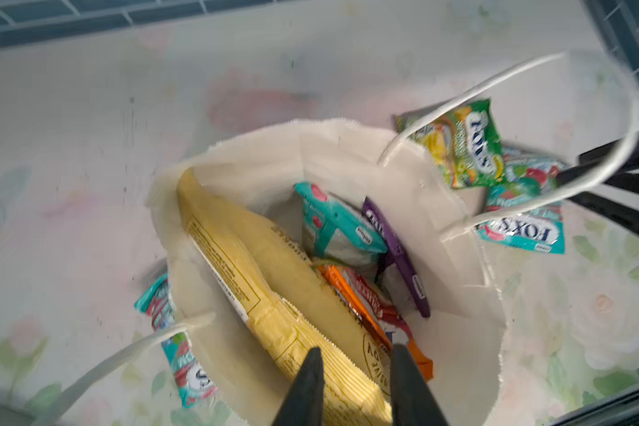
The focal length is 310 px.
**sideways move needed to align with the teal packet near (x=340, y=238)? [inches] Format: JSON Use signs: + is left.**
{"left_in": 0.5}

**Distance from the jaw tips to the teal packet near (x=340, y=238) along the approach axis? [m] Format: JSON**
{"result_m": 0.233}

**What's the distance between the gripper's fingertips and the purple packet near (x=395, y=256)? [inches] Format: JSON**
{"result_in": 9.7}

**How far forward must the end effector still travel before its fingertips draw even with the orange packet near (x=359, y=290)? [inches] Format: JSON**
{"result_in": 5.4}

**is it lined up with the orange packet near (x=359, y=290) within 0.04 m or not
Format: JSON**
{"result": false}

